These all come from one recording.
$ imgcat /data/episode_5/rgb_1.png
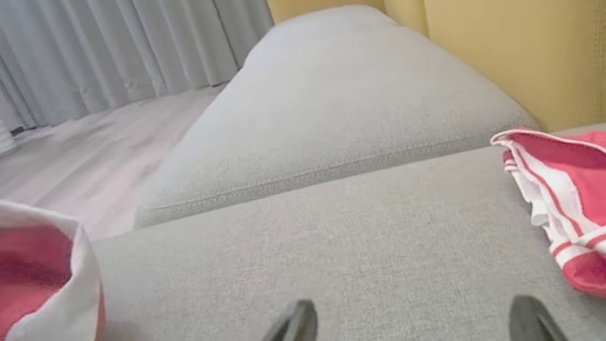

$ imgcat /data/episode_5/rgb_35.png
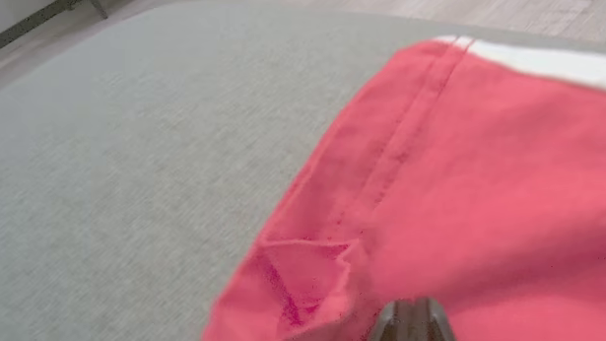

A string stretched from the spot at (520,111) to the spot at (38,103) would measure 380mm.
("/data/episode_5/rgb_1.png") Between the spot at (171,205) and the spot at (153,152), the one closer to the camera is the spot at (171,205).
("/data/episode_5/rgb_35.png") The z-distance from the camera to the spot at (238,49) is 357mm.
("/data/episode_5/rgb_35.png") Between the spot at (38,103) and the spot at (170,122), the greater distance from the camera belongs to the spot at (38,103).
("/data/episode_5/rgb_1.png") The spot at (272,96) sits 925mm from the camera.
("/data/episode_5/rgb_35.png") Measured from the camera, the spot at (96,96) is 377mm away.
